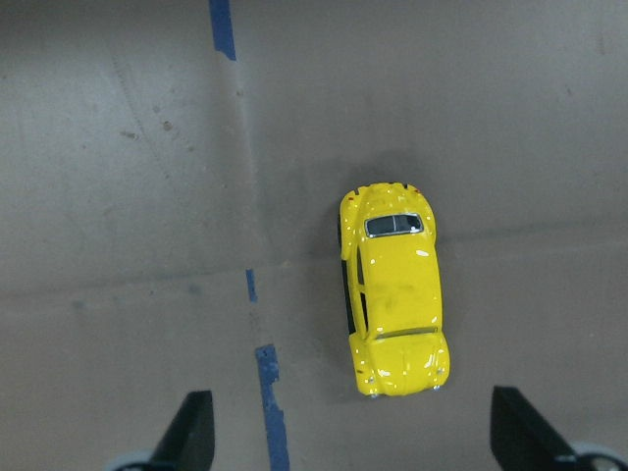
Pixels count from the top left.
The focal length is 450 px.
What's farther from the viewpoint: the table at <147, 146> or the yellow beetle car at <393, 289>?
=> table
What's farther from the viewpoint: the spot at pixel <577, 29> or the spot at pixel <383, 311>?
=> spot at pixel <577, 29>
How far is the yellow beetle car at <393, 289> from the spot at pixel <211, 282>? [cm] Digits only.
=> 9.7
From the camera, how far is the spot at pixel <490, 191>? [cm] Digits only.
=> 24.3
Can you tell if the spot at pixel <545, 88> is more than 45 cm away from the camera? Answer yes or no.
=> no
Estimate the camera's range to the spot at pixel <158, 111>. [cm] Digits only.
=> 23.4
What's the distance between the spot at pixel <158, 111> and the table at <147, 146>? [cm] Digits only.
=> 1.9
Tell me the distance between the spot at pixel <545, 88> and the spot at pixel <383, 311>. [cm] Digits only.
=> 15.1
